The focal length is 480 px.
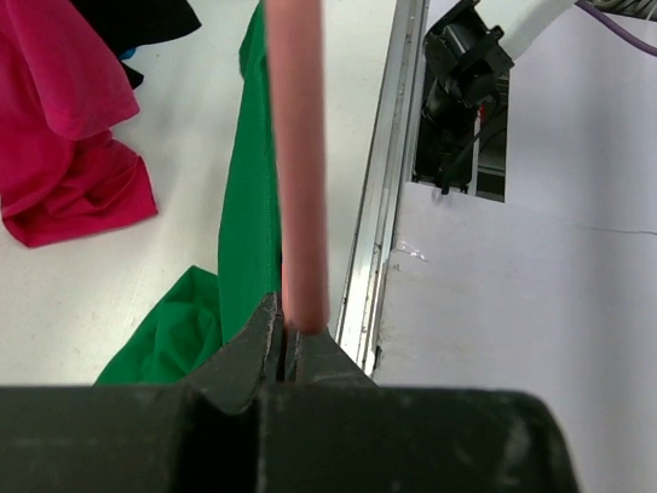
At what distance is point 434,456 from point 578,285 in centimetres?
58.4

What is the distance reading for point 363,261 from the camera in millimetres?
535

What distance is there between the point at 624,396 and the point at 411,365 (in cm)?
22.6

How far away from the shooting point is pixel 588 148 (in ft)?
2.039

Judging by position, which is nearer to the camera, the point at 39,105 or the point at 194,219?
the point at 39,105

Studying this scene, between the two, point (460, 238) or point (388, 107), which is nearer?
point (460, 238)

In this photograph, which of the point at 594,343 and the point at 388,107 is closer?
the point at 594,343

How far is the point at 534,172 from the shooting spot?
601mm

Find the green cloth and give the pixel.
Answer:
[249, 225]

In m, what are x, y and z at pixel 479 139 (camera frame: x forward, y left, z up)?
(0.614, -0.193, 0.136)

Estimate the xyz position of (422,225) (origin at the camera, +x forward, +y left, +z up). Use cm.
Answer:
(55.5, -10.9, 2.4)

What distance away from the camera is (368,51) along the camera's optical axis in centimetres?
65.5

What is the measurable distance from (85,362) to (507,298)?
45.2 centimetres

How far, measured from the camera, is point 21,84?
417 mm

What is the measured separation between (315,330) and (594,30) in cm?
78.0

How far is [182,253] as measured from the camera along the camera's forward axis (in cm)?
52.0

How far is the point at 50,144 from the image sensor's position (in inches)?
19.07

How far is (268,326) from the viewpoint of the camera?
0.114 m
